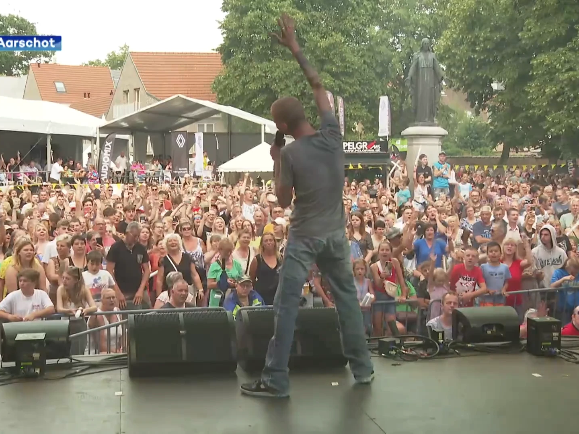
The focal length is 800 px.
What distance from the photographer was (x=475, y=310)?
4.66 metres

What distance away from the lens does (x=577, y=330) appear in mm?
5103

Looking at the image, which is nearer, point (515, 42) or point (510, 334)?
point (510, 334)

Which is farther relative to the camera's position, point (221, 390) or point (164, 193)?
point (164, 193)

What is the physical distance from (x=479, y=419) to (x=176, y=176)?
16802mm

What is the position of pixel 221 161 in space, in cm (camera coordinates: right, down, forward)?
(-221, -180, 2596)

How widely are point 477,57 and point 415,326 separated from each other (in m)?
18.3

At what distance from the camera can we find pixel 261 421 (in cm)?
322

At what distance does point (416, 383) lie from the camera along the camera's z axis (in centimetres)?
384

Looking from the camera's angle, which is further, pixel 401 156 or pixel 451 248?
pixel 401 156

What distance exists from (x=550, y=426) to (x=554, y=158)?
861 inches

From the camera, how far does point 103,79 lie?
3059cm

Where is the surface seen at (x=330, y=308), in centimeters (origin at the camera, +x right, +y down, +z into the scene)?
(22, 49, 429)

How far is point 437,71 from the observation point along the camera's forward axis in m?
15.7

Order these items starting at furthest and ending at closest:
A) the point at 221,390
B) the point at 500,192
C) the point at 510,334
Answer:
the point at 500,192
the point at 510,334
the point at 221,390

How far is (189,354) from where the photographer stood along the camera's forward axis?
13.0 feet

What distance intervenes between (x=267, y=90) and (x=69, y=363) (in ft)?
61.5

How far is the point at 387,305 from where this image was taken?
5.52m

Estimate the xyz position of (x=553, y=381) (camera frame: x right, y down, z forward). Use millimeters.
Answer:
(1261, 789, 3821)

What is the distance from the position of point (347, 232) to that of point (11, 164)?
42.4 feet

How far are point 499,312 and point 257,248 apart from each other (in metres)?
2.50

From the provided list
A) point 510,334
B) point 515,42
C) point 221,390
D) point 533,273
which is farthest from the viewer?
point 515,42

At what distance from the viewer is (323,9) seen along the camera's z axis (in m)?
21.8
